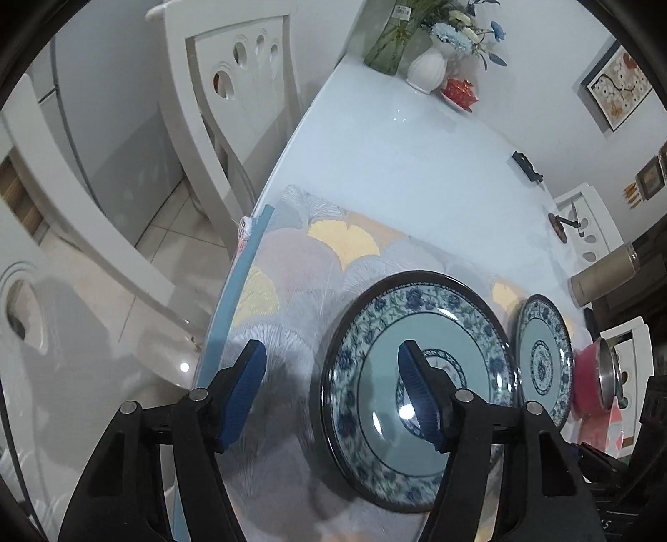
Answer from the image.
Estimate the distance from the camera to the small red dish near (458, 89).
19.2 inches.
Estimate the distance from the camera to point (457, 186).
12.6 inches.
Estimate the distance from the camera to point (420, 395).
3.3 inches.
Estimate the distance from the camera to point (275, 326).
5.7 inches.
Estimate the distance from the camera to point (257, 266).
6.2 inches.
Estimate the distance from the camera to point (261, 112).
13.2 inches.
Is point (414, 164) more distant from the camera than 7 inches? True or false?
True.
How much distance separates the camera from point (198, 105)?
7.9 inches.
